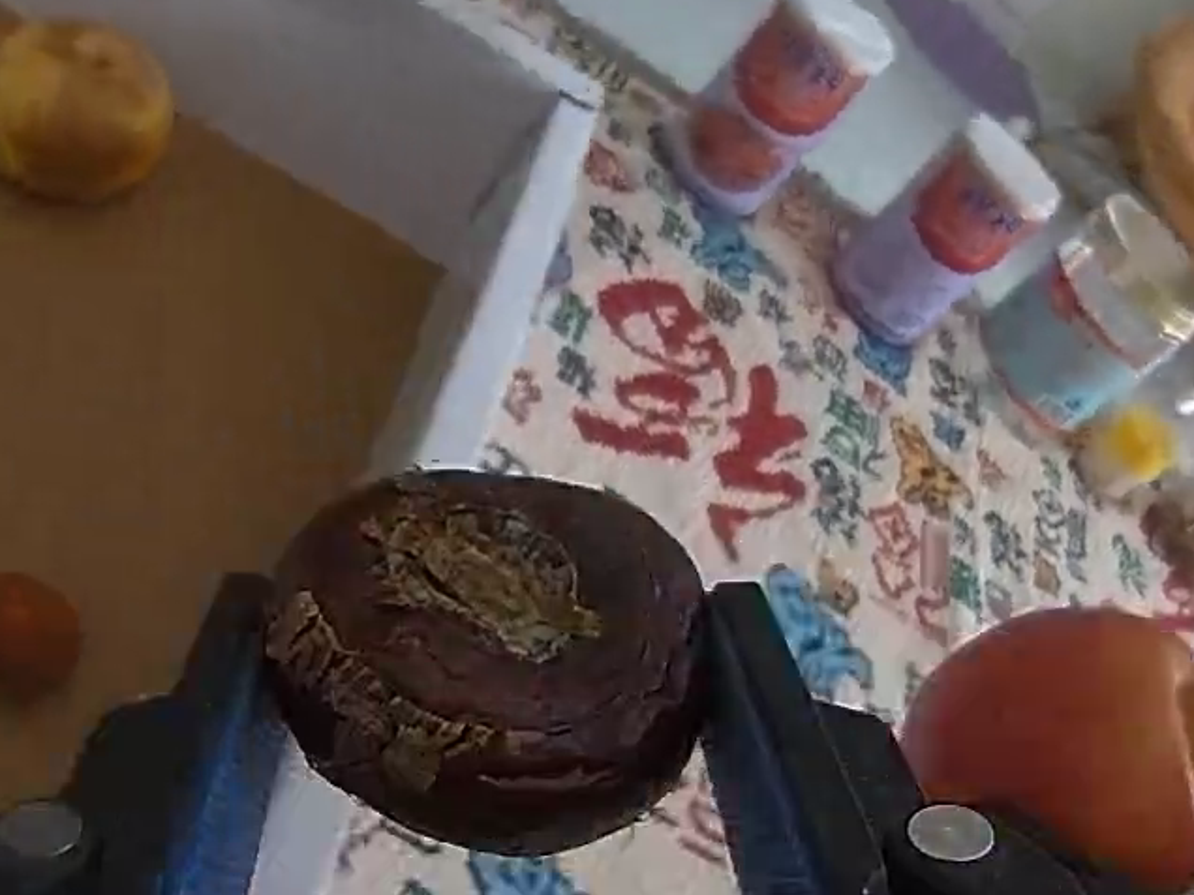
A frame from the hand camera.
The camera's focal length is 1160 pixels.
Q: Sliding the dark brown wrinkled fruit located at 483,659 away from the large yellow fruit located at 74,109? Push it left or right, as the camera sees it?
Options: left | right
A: right
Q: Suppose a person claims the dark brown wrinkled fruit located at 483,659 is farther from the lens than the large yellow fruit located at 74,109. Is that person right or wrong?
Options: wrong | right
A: wrong
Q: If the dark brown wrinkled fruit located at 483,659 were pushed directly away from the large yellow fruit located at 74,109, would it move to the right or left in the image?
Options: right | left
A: right
